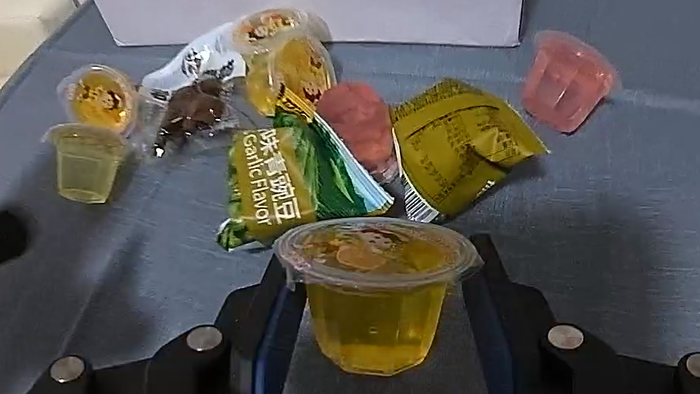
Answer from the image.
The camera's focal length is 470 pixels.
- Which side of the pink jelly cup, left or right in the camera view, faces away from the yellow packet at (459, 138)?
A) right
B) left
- A)
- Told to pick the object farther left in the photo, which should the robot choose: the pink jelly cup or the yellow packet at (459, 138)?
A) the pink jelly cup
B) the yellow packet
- B)
